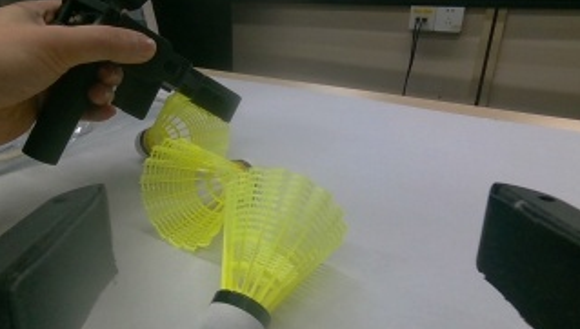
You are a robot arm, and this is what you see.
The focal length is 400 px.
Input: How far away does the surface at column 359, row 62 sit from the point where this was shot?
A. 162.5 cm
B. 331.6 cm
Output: A
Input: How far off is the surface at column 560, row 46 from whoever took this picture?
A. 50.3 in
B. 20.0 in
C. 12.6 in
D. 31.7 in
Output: A
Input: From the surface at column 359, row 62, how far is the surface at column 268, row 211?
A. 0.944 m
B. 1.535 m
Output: B
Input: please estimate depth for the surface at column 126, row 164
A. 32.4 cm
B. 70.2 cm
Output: A
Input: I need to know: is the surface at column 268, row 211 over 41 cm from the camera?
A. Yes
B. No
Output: B
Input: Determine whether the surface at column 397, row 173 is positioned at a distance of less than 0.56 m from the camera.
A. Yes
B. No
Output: A
